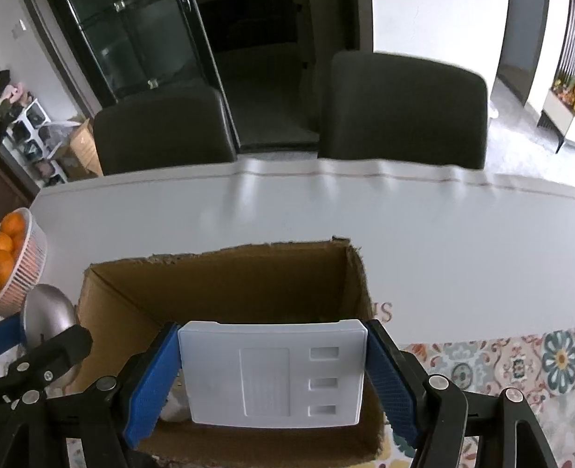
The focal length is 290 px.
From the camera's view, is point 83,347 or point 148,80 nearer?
point 83,347

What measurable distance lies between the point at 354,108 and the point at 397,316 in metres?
0.446

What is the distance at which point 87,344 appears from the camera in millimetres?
118

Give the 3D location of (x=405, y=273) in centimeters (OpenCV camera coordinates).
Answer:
(15.2, 4.8, 34.4)

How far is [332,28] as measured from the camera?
1.092m

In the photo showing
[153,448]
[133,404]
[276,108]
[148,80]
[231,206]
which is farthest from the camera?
[276,108]

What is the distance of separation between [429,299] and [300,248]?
0.215m

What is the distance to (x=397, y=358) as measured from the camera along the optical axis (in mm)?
82

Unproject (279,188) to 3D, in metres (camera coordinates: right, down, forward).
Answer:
(-0.012, -0.072, 0.452)

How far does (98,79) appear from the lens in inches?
47.55

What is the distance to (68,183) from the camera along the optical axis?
578 millimetres

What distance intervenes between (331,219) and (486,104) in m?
0.470

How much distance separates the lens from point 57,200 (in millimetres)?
545

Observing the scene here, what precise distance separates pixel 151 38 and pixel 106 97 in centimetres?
50.1

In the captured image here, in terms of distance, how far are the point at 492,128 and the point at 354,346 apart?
235.8 centimetres

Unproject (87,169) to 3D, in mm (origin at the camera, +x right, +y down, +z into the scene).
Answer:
(-1237, -422, 1445)

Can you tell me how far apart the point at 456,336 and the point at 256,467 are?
0.908ft

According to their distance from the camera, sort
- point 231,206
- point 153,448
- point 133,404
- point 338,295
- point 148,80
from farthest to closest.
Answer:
point 148,80, point 231,206, point 338,295, point 153,448, point 133,404

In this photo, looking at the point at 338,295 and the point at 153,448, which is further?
the point at 338,295

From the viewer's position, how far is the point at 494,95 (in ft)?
6.471

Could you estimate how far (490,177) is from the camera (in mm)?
418

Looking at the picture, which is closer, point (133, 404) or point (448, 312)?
point (133, 404)

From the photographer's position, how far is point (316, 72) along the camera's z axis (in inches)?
52.06
